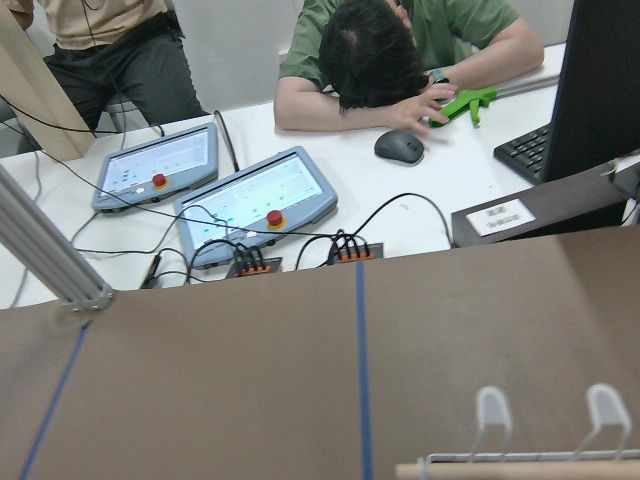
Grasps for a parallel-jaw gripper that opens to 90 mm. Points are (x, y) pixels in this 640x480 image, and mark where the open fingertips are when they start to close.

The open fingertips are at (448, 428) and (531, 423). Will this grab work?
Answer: Yes

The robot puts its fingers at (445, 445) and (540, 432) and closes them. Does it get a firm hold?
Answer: Yes

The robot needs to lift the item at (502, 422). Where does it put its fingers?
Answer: [[457, 428], [520, 423]]

